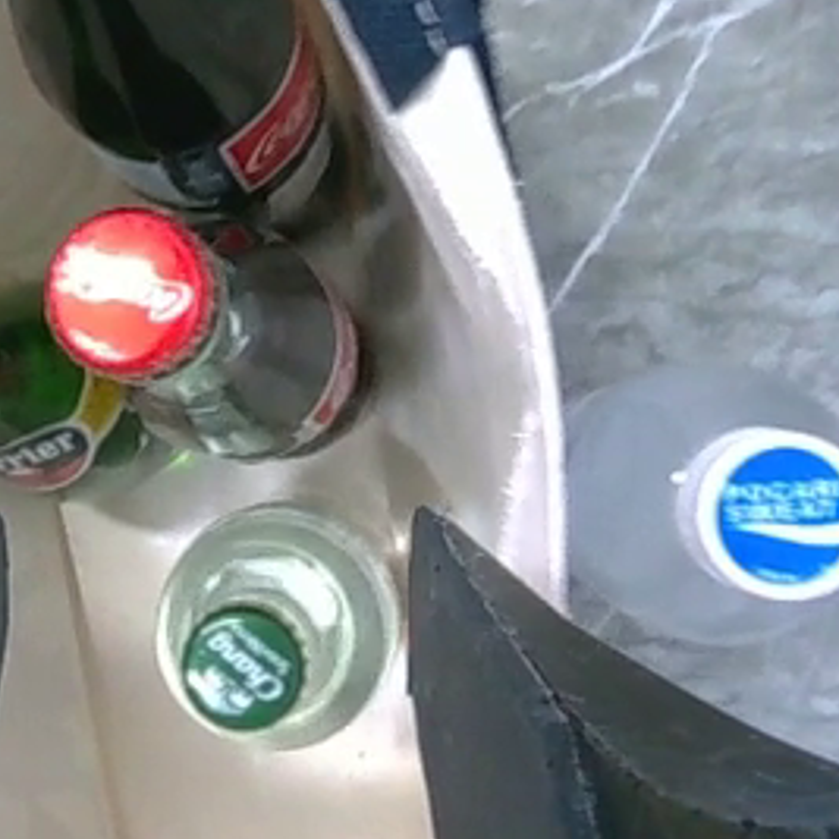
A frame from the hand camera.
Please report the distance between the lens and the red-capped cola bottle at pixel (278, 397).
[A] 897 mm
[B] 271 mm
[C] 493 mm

B

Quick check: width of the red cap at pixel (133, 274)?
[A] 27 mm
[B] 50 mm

A

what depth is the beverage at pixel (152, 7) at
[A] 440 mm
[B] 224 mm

B

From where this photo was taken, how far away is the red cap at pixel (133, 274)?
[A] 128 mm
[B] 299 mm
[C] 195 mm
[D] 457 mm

C

